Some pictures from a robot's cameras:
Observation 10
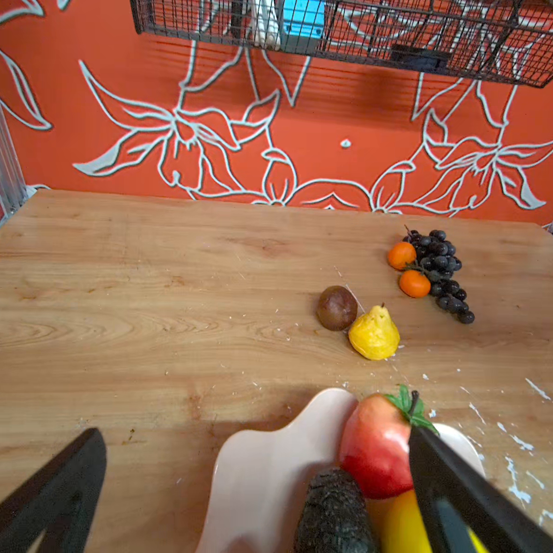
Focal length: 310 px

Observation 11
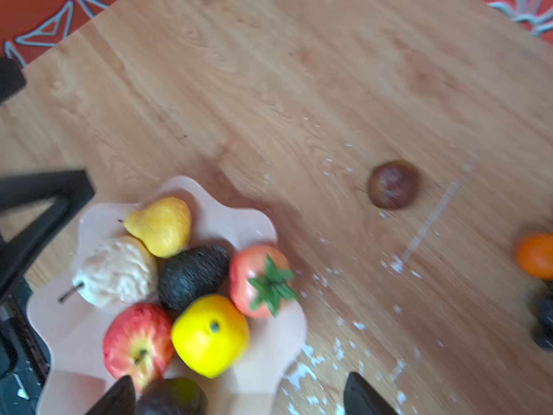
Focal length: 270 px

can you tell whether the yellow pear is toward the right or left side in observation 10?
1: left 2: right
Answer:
2
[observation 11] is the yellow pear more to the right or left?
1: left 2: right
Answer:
1
